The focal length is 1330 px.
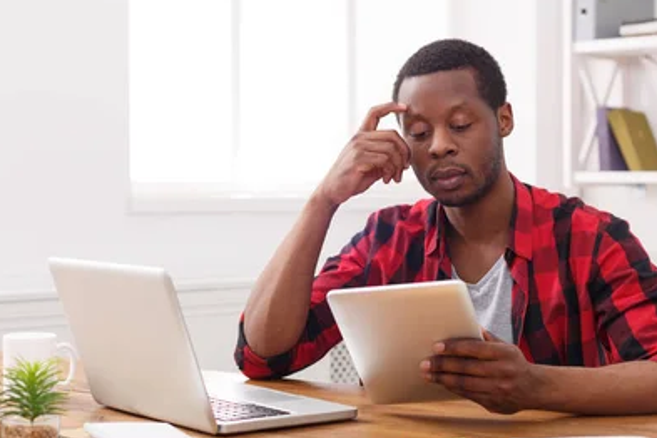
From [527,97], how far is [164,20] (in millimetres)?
1118

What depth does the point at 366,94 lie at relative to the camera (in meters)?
4.17

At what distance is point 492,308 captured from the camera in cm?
215

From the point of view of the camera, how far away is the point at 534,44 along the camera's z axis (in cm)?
400

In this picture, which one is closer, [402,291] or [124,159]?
[402,291]

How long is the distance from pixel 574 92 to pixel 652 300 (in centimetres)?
199

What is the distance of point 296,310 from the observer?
2144 mm

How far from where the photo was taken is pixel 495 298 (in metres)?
2.15

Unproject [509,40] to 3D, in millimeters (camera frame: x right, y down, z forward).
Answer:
(552, -544, 4075)

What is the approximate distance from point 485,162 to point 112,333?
71 cm

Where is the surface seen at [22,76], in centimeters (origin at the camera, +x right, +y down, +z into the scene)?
(-78, -36, 338)

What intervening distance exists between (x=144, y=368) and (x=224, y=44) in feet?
7.50

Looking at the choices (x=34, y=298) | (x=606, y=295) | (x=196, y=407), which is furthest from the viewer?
(x=34, y=298)

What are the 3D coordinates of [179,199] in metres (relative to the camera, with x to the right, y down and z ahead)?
(-0.41, -0.05, 3.68)

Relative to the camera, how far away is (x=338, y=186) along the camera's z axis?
218cm

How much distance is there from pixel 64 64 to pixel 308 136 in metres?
0.88

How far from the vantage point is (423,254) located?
225cm

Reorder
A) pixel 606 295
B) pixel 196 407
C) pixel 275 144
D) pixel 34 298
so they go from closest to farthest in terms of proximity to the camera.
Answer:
pixel 196 407, pixel 606 295, pixel 34 298, pixel 275 144

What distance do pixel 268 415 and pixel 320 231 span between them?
51 centimetres

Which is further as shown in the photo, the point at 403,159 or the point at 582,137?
the point at 582,137

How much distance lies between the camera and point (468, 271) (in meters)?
2.22

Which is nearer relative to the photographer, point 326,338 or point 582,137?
point 326,338

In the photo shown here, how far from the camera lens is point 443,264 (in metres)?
2.21
